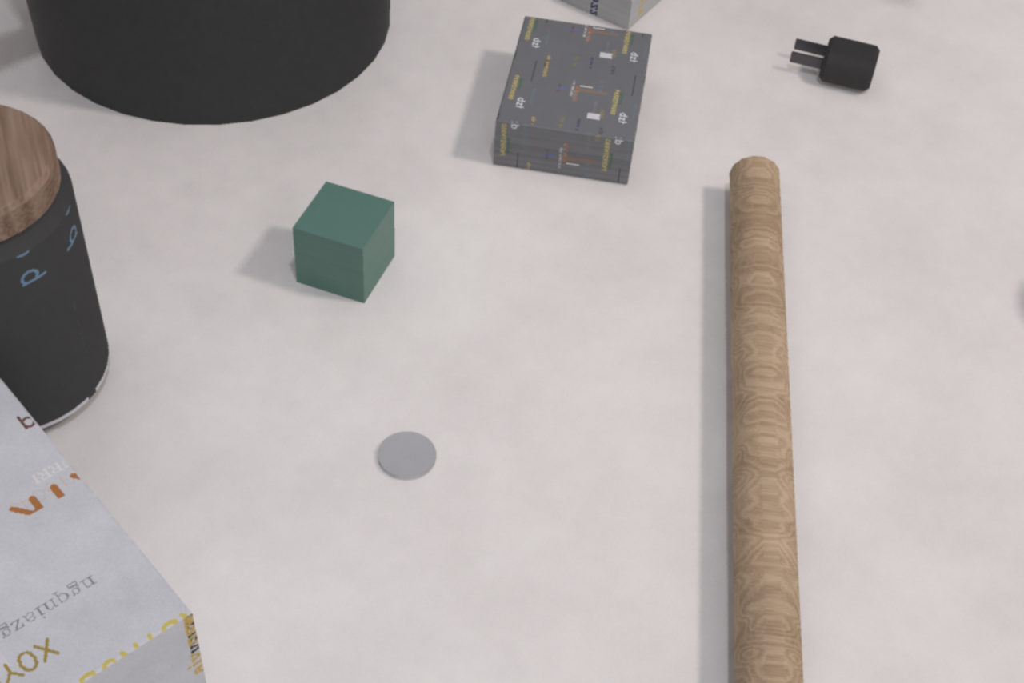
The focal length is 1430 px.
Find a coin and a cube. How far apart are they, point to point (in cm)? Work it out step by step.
Coin: pixel (406, 455), depth ≈ 59.2 cm
Cube: pixel (344, 241), depth ≈ 62.9 cm
Difference across the image ≈ 9.6 cm
Depth difference = 62.9 - 59.2 = 3.7 cm
Straight-line distance = √(difference across the image² + depth difference²) = √(9.6² + 3.7²) = 10.3 cm
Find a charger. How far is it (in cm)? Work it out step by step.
Pixel: (840, 61)
Opposite edges: (828, 82), (839, 36)
Span in pixels = √((839 - 828)² + (82 - 36)²) = 47 px
Real span ≈ 2.6 cm
Distance from the camera = focal length · real span / span in pixels = 1430 · 2.6 / 47 = 79.1 cm
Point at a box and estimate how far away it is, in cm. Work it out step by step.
Pixel: (573, 100)
Opposite edges: (505, 89), (639, 109)
Span in pixels = √((639 - 505)² + (109 - 89)²) = 135 px
Real span ≈ 6.8 cm
Distance from the camera = focal length · real span / span in pixels = 1430 · 6.8 / 135 = 72.0 cm
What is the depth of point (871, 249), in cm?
69.6
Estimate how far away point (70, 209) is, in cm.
54.1
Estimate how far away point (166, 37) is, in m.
0.69
